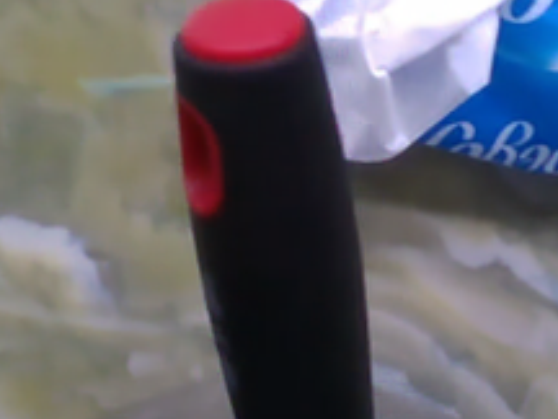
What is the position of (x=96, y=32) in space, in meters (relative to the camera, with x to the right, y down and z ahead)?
(-0.055, -0.053, 0.352)

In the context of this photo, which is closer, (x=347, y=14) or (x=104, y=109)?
(x=347, y=14)

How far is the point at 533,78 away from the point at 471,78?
0.074 ft

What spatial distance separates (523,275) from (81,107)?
0.471ft

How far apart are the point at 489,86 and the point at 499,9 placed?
0.025 metres

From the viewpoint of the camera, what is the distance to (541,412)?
0.357 m

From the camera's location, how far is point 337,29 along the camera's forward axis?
298 millimetres

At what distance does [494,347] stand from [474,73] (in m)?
0.099

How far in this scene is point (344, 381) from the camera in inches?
6.59

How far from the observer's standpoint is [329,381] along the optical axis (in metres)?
0.166

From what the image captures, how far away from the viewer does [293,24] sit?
6.27 inches

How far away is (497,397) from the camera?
0.357 metres

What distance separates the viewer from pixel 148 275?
0.358m

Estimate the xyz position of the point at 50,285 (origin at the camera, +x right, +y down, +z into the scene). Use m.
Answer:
(-0.070, 0.023, 0.359)

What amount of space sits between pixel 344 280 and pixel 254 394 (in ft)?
0.070

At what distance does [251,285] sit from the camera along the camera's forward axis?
166 mm

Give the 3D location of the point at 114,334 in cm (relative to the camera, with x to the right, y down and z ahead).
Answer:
(-5.0, 3.9, 36.0)

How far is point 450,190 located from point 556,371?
0.213 feet

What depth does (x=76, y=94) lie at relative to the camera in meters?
0.354
